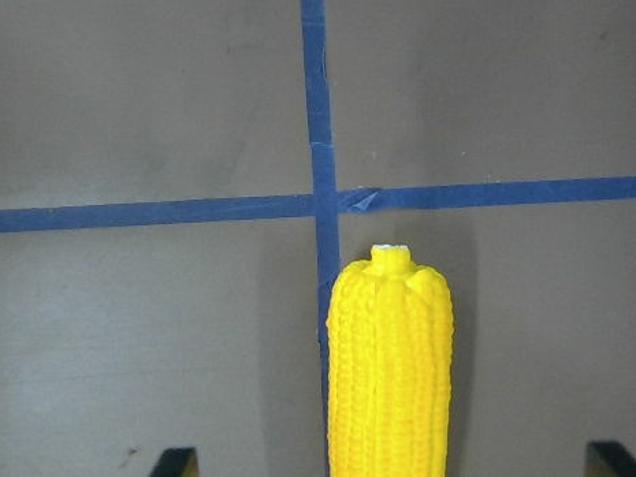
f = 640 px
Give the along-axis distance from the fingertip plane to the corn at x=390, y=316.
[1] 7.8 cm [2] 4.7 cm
[1] 7.8 cm
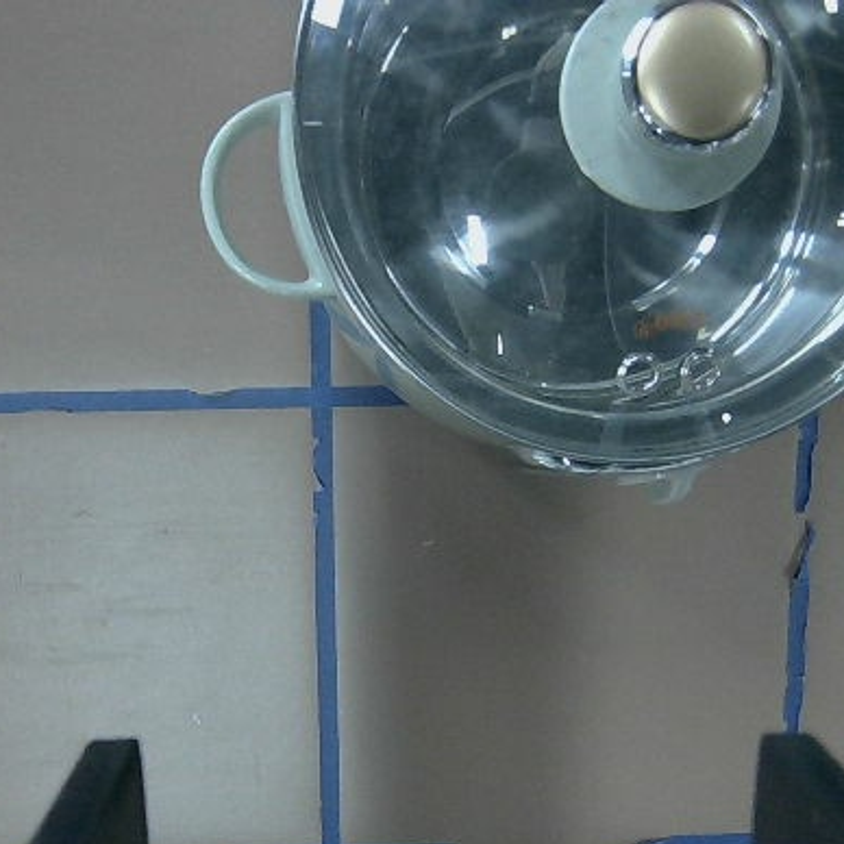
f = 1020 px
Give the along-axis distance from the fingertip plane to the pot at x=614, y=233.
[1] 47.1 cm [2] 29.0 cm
[2] 29.0 cm
